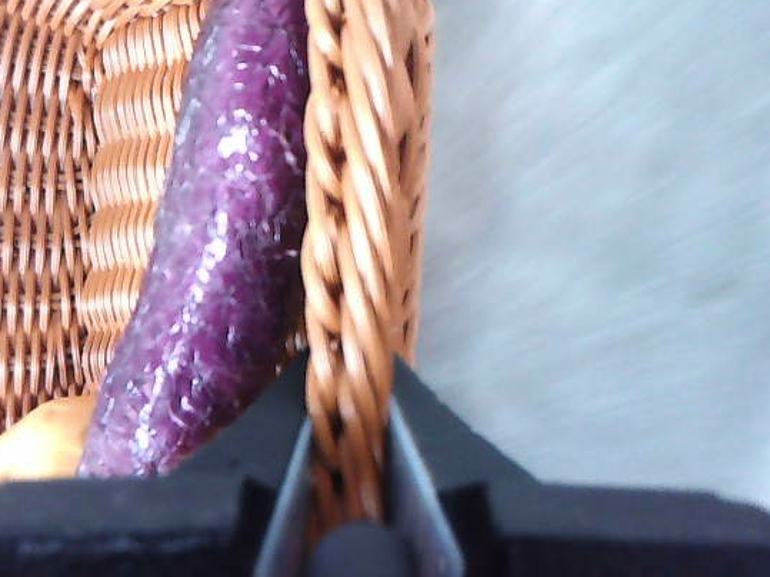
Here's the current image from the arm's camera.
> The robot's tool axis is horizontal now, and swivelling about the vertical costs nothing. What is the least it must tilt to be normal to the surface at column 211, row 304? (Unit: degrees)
61 degrees
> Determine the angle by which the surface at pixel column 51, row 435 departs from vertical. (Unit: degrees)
35 degrees
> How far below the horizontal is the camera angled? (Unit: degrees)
60 degrees
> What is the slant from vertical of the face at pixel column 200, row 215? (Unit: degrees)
81 degrees
